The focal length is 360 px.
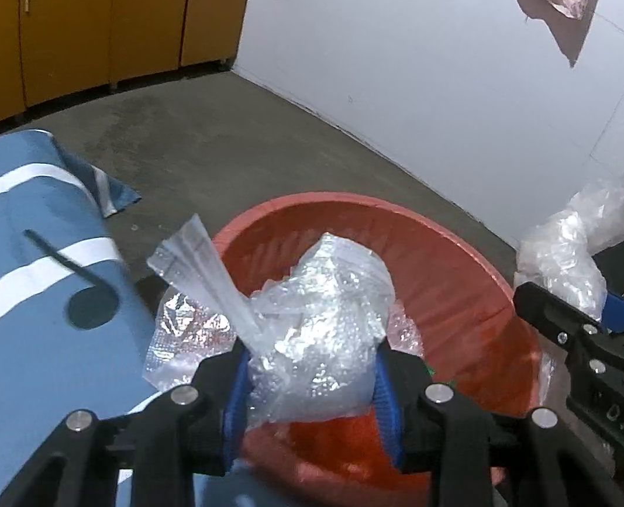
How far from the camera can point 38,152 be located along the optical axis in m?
0.276

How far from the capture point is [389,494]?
5.81 inches

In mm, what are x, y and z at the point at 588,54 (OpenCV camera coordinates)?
(867, -613, 742)

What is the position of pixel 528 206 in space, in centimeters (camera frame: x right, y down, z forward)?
(78.8, -16.3, 112.9)

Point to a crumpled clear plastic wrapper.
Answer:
(320, 333)

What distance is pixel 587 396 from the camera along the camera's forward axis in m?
0.083

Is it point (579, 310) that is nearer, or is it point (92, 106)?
point (579, 310)

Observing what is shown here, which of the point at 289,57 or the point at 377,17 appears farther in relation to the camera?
the point at 289,57

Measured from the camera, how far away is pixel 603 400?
0.077m

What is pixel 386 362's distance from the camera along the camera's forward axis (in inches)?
3.74

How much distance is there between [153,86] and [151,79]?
0.107 m

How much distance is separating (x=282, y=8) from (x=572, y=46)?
1.265 metres

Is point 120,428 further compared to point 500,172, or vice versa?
point 500,172

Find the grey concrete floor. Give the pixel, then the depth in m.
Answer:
[244, 138], 1.323 m

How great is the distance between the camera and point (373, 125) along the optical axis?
1.427m

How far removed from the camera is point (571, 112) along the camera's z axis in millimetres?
876

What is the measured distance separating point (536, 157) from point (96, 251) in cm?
127.3

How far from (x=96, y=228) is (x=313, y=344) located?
0.722 feet

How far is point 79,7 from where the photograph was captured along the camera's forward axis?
0.935 metres

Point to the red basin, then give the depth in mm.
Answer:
[465, 280], 328 mm
